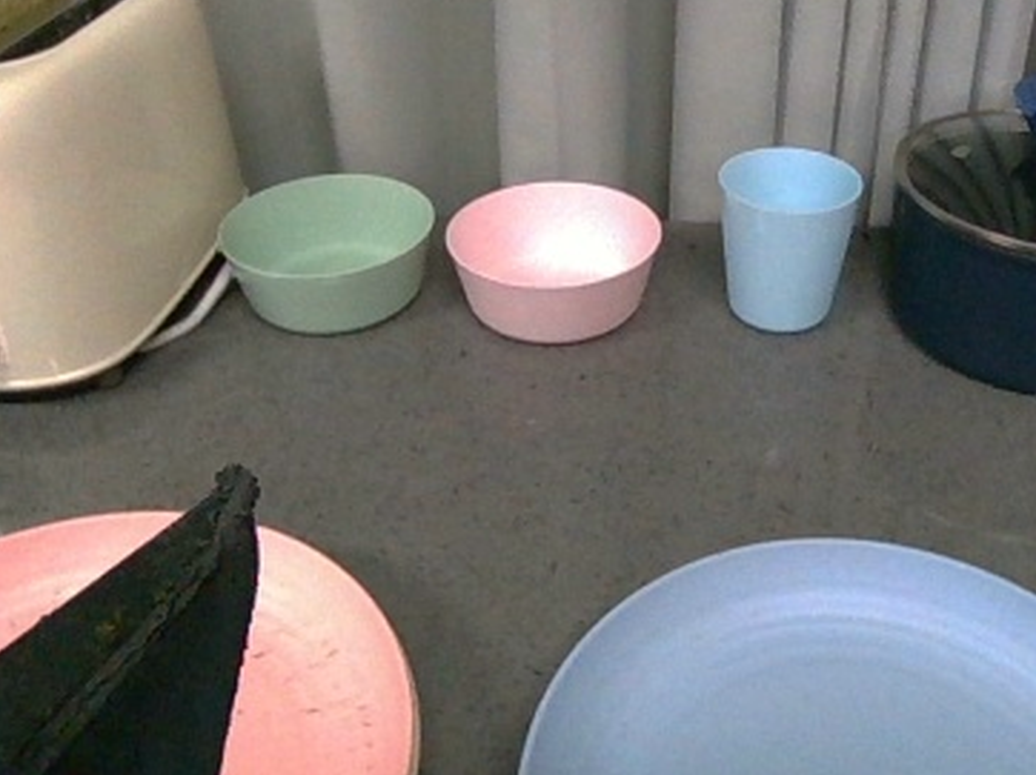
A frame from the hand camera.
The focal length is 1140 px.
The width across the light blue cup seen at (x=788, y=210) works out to 6.3 centimetres.
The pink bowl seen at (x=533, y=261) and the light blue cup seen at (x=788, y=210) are 15.2 centimetres apart.
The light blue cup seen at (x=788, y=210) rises 7.7 centimetres from the tabletop.
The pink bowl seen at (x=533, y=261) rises 4.2 centimetres from the tabletop.
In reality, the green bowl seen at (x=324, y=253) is 11.2 centimetres wide.
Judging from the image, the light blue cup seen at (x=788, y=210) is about 10.5 centimetres long.
